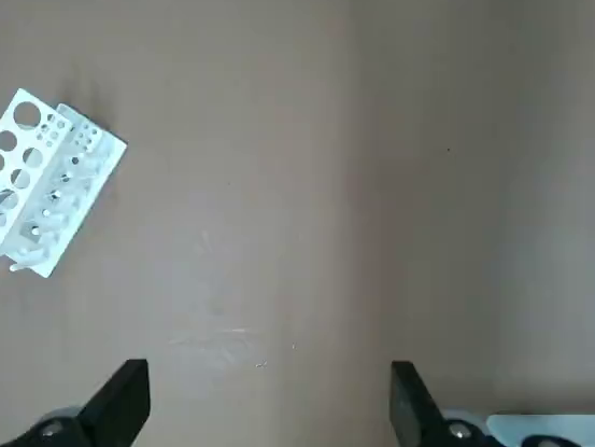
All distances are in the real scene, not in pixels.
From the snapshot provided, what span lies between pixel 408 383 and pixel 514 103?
21.51 inches

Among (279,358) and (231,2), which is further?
(279,358)

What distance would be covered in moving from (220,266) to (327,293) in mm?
154

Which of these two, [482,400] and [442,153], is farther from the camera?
[482,400]

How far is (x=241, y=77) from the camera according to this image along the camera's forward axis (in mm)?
550

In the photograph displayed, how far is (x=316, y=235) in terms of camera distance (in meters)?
0.573

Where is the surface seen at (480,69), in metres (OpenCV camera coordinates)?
(0.240, -0.202, 0.551)

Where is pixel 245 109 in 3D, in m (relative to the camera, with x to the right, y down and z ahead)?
(-0.068, -0.151, 0.554)

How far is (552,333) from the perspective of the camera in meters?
0.590

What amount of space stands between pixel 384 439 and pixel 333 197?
0.364 m

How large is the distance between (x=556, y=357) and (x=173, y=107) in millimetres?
640

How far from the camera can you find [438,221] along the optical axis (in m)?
0.572

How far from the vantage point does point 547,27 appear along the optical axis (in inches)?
21.48

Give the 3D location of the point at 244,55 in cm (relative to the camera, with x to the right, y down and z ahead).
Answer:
(-6.9, -21.9, 54.7)

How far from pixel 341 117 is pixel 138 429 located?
486 mm

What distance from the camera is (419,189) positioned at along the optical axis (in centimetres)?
56.7

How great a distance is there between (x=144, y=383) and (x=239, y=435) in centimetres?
53.0

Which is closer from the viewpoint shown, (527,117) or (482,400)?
(527,117)

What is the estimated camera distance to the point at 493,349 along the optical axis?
0.592 m

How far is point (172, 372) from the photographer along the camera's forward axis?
0.592 m

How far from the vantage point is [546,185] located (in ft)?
1.862
